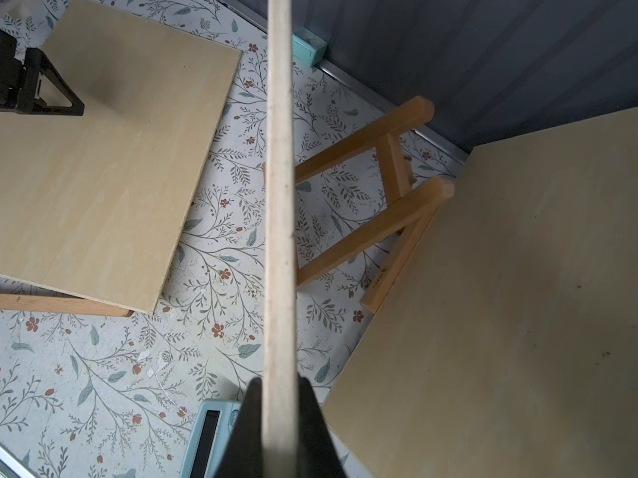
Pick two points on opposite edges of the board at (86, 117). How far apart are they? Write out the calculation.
True size: about 43.3 cm
Opposite edges: (30, 283), (123, 12)
Apparent size = sqrt((123 - 30)^2 + (283 - 12)^2) = 287 px
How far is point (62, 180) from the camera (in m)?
0.400
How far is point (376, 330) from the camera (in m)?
0.380
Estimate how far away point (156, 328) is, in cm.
40.9
